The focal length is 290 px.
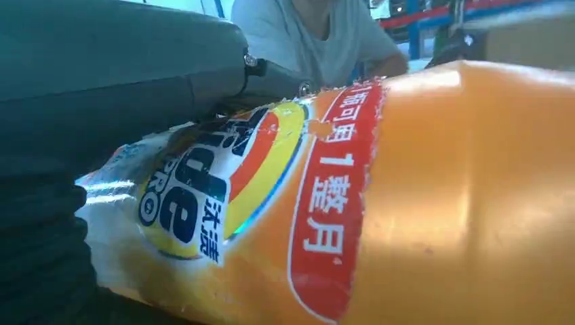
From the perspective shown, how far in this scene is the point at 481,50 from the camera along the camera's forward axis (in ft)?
1.82

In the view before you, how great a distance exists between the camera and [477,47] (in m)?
0.56
